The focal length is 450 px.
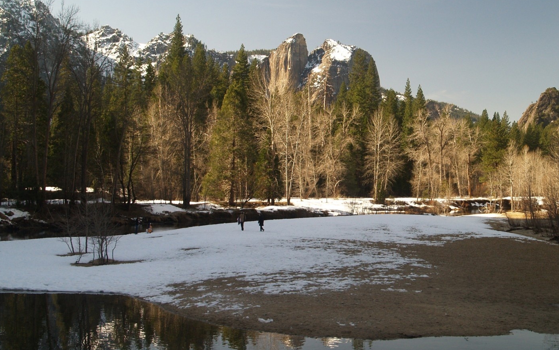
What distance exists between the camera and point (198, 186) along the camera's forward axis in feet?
205

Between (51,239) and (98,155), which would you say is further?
(98,155)

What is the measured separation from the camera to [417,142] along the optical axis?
6808 cm

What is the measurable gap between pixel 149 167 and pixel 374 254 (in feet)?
143

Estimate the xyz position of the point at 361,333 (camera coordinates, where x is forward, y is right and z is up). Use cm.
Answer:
(977, 180, -346)

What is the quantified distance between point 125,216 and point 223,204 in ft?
40.5

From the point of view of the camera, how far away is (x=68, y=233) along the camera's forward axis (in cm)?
2077

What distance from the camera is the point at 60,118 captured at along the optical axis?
5494 centimetres

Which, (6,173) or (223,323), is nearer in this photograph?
(223,323)

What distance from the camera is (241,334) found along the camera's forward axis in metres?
10.1

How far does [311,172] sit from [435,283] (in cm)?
4483

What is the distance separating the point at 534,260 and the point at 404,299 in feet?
29.5

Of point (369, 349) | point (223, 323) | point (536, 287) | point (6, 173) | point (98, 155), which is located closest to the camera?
point (369, 349)

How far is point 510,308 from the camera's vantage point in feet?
38.1

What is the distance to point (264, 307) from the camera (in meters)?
11.8

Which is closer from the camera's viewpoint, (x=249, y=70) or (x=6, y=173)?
(x=6, y=173)

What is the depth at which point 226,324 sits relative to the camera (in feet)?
35.4

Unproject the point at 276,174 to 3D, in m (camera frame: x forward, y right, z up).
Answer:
(54.52, -0.31, 0.03)

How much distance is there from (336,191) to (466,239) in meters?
37.9

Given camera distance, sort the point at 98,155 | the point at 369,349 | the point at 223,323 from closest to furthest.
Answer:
the point at 369,349
the point at 223,323
the point at 98,155

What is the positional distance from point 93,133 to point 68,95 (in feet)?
16.8

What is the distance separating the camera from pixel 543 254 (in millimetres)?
19325

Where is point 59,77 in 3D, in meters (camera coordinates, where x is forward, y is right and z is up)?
(41.01, -19.50, 8.66)
